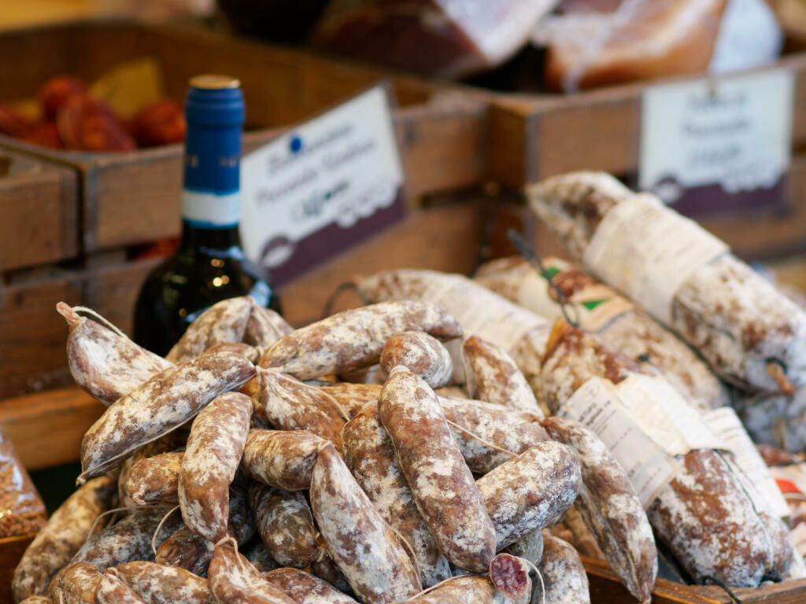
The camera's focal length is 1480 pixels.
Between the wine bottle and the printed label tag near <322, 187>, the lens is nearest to the wine bottle.
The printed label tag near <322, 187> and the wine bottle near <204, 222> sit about 9 inches from each other.
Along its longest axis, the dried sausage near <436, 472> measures 4 inches.
